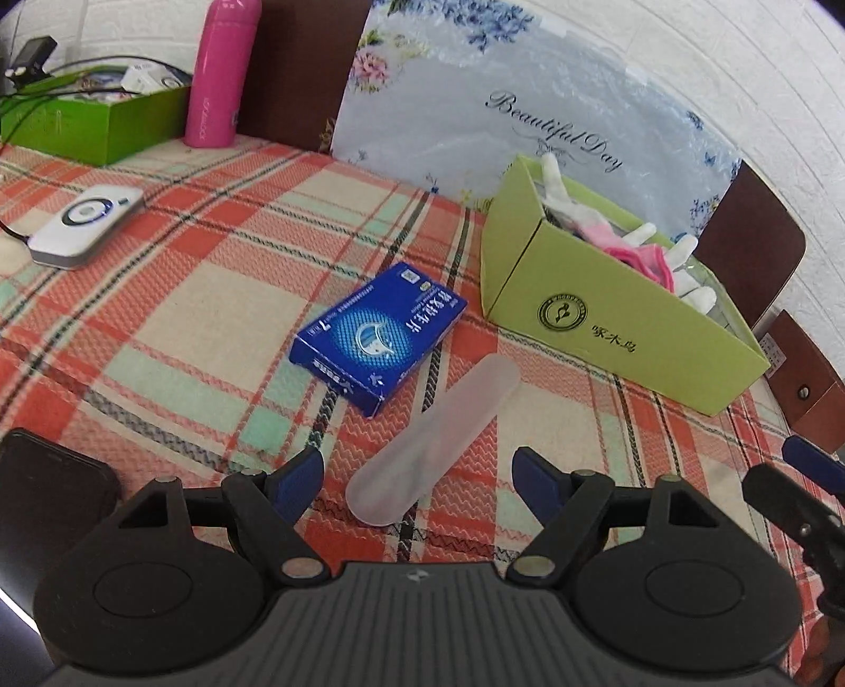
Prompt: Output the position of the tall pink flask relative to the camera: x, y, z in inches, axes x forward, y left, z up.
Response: (11.9, 8.3, 12.1)

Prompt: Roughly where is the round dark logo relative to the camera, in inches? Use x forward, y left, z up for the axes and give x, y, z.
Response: (10.2, -4.0, 1.2)

